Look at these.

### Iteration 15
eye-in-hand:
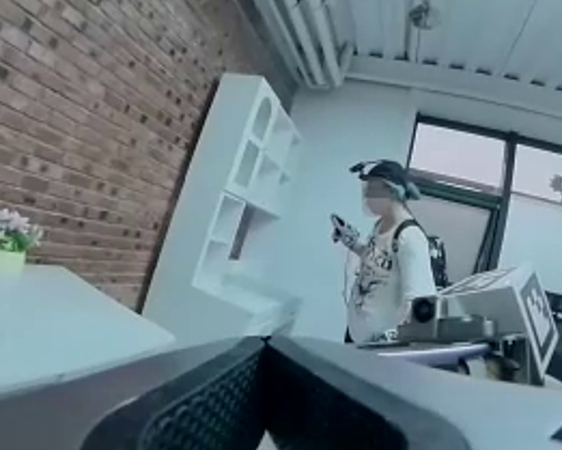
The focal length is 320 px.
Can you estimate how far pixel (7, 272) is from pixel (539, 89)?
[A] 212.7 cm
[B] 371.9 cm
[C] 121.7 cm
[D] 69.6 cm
B

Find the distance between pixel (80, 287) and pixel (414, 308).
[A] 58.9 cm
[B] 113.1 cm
B

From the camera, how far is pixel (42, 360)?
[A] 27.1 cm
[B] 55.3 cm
B


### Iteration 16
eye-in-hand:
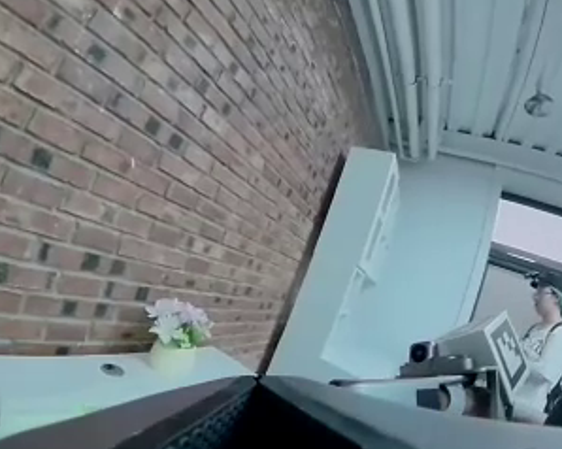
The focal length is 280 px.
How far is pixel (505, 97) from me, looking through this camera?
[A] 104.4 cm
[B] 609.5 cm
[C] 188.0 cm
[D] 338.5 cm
C

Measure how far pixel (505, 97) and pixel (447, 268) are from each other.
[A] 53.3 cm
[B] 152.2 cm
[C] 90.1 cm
B


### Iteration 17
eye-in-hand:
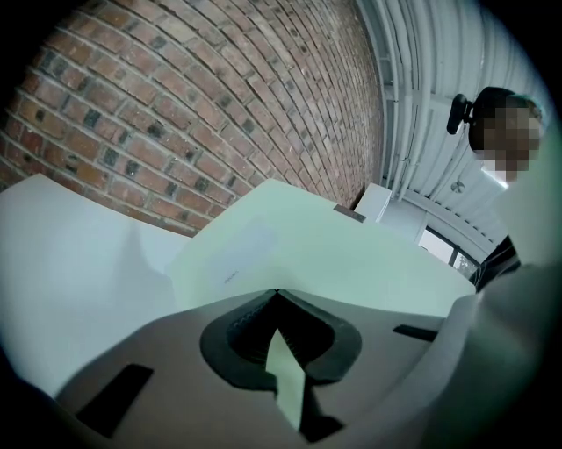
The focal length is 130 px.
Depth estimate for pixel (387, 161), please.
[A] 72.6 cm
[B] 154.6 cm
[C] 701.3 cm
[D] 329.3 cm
B

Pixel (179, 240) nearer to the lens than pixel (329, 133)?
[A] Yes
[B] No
A

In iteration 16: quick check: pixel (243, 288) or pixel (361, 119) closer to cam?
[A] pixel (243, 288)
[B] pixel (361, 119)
A

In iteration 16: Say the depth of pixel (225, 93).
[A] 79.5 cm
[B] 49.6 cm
A

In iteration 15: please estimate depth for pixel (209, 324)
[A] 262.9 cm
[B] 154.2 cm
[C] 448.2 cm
B

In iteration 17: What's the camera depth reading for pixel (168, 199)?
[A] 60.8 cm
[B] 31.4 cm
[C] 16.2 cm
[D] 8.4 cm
B

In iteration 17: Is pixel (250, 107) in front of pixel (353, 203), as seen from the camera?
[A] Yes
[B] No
A

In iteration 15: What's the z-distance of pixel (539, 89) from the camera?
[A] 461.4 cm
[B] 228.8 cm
B

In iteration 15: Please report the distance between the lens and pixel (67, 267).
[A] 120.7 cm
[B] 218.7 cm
A

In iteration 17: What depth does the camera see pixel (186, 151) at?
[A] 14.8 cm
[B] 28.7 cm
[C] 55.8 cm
B

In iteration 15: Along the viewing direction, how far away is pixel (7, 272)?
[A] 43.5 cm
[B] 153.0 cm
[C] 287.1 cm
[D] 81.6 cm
D

